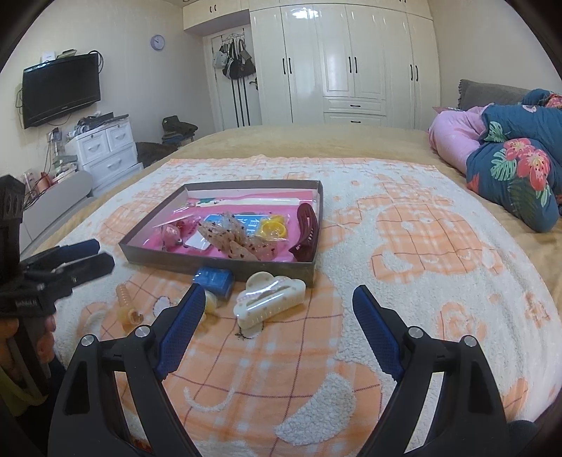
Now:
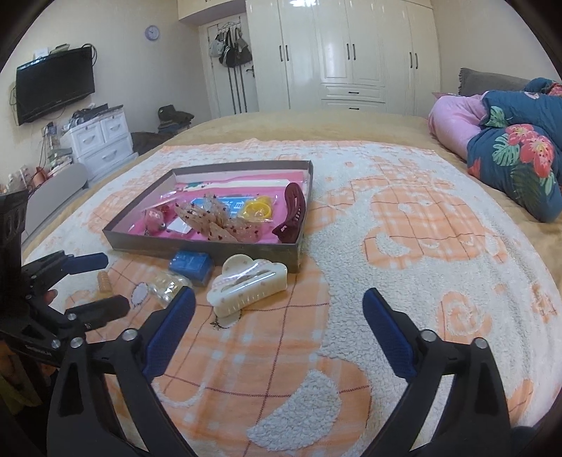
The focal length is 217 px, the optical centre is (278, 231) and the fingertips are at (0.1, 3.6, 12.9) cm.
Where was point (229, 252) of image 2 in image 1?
[252, 270]
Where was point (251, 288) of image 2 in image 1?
[273, 302]
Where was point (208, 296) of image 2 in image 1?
[235, 310]
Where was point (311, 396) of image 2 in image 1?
[330, 395]
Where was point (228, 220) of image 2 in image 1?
[246, 238]
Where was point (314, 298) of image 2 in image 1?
[329, 311]
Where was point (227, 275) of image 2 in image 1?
[250, 290]
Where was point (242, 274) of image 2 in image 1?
[264, 290]
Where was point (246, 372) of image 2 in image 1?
[271, 377]
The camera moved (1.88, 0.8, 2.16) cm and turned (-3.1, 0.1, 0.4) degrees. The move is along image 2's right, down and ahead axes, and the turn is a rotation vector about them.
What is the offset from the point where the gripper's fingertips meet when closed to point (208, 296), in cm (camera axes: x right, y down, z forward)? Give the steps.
Match in image 1: (235, 310)
Lens distortion: small
Without the rotation = (235, 310) rotated by (3.1, -0.1, -0.4) degrees = (236, 297)
Disparity in x = 236 - 208 = 28 px
Pixels from centre = 236 - 278 = -42 px
Depth = (focal length * move right - pixels from centre * move ahead) / disparity = (217 * 1.88 - (-42) * 2.16) / 28 = (407.96 - (-90.72)) / 28 = 498.68 / 28 = 17.8 cm
Right of the camera ≈ -6.2 cm
Down from the camera ≈ 5.8 cm
Offset = (right, down, depth) - fingertips = (-6.2, 5.8, 17.8) - (0.1, 3.6, 12.9) = (-6.3, 2.2, 4.9) cm
Between the fingers? no
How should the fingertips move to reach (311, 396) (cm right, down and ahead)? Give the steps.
Match in image 1: (330, 395)
Lens distortion: too large to triangulate
Estimated depth ≈ 11.4 cm
Right of the camera ≈ 2.2 cm
Down from the camera ≈ 11.2 cm
Offset = (right, down, depth) - fingertips = (2.2, 11.2, 11.4) - (0.1, 3.6, 12.9) = (2.1, 7.6, -1.5) cm
Between the fingers? no
